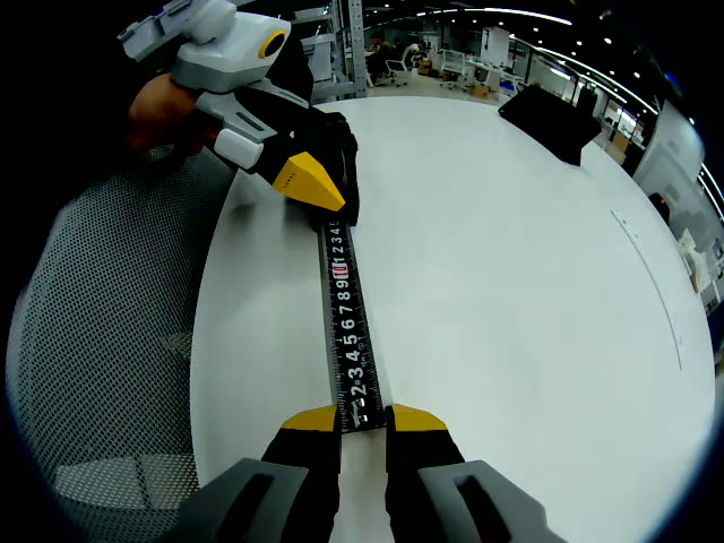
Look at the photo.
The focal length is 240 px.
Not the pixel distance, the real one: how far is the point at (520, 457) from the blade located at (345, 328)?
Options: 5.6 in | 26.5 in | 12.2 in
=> 5.6 in
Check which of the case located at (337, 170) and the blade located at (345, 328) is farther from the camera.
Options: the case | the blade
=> the case
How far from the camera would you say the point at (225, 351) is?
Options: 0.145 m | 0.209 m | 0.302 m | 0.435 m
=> 0.145 m
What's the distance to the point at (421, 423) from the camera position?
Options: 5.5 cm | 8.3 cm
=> 8.3 cm
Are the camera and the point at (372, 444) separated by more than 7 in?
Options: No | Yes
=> No
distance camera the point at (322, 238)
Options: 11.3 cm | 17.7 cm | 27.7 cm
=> 17.7 cm
